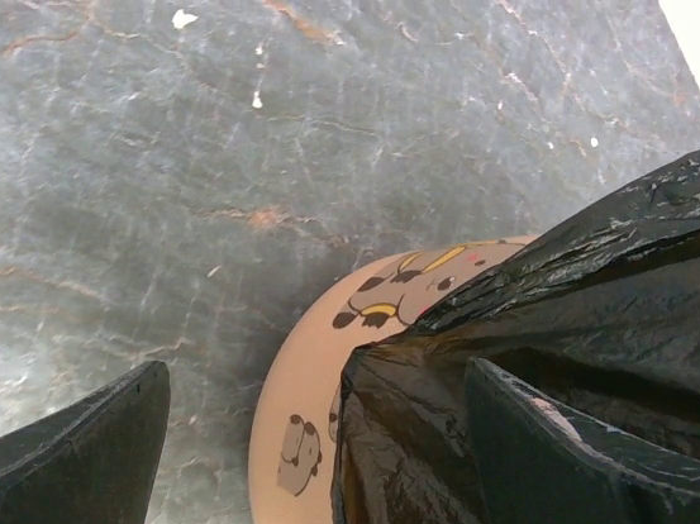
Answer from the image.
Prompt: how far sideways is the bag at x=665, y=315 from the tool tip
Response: right by 9.4 cm

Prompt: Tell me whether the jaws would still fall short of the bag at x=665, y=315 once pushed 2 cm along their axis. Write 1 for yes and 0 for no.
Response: 0

